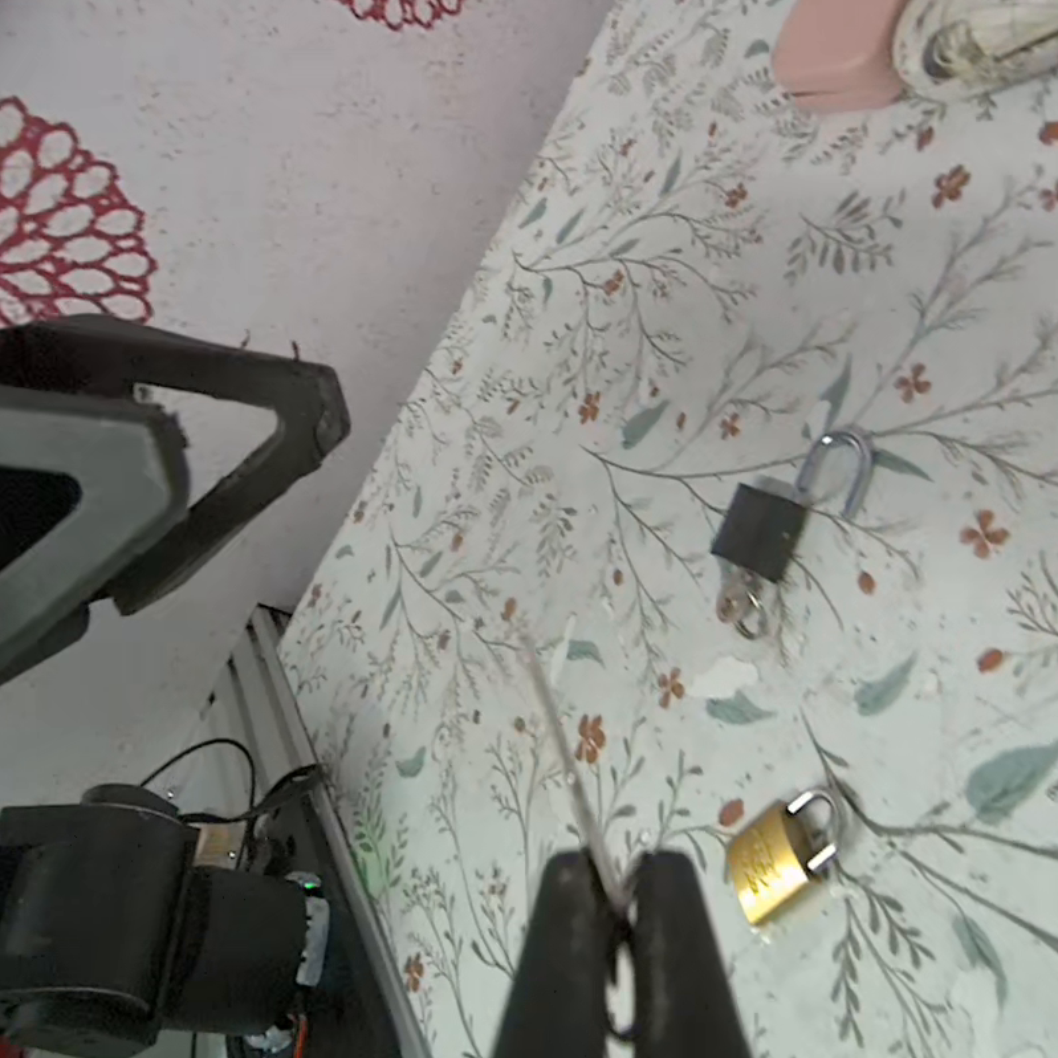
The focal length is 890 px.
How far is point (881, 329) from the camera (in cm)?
33.9
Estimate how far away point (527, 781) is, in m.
0.380
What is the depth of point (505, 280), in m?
0.620
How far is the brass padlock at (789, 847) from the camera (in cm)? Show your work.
True span ≈ 3.6 cm
Opposite edges: (736, 887), (834, 815)
Span in the image = √((834 - 736)² + (887 - 815)²) = 122 px
Distance = focal length · true span / span in the image = 890 · 3.6 / 122 = 26.3 cm
